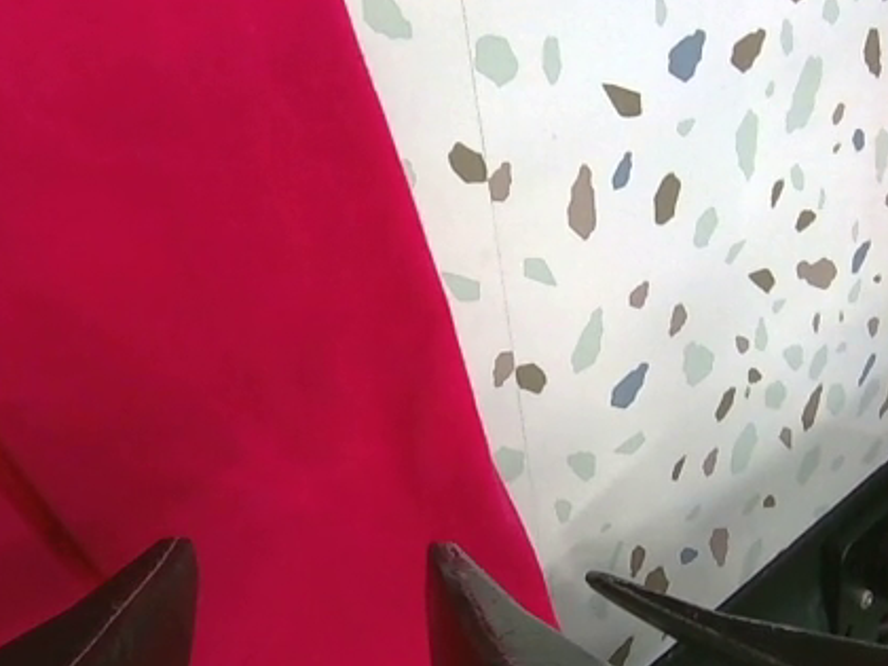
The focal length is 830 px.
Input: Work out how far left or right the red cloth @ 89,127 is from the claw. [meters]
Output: Left 0.040m
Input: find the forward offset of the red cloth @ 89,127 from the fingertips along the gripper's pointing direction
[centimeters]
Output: ~6.1cm
